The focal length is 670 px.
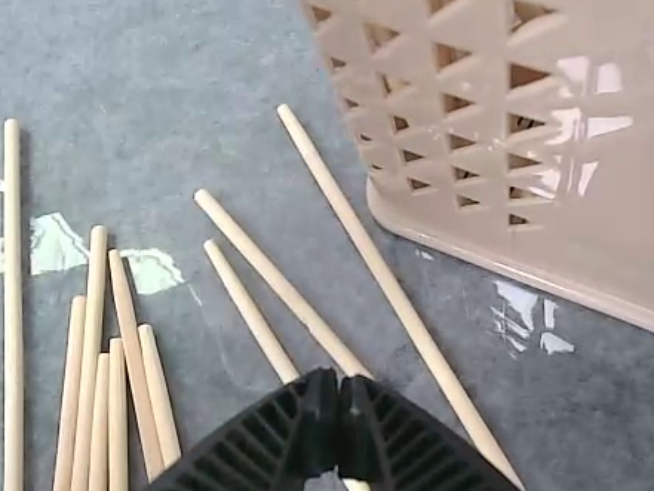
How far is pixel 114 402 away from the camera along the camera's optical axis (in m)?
0.22

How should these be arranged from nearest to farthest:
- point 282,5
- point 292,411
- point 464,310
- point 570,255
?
point 292,411, point 570,255, point 464,310, point 282,5

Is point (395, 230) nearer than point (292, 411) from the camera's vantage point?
No

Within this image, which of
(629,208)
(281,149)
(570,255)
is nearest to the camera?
(629,208)

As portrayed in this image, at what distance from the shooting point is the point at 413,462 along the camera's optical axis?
0.10 m

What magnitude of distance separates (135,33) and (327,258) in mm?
140

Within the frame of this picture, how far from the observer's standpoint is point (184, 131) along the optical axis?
0.27 m

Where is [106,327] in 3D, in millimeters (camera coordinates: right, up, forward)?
(-75, -28, 238)

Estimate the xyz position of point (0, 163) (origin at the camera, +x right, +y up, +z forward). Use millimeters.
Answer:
(-129, 32, 283)

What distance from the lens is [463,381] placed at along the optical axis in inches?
7.89

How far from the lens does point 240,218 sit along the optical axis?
0.24 meters

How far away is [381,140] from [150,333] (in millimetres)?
106

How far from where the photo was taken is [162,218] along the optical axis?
0.830 feet

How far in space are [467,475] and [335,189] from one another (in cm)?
15.3

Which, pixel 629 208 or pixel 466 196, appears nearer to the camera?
pixel 629 208

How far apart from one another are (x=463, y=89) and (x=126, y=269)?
152 millimetres

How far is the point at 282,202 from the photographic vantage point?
0.799 feet

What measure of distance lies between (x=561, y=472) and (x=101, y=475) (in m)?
0.14

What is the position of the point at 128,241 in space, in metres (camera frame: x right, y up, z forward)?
(-0.072, 0.001, 0.252)

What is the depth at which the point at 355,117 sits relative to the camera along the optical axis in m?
0.18

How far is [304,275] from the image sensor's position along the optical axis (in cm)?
22.9

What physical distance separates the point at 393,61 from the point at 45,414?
16.7 centimetres

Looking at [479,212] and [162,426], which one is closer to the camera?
[479,212]
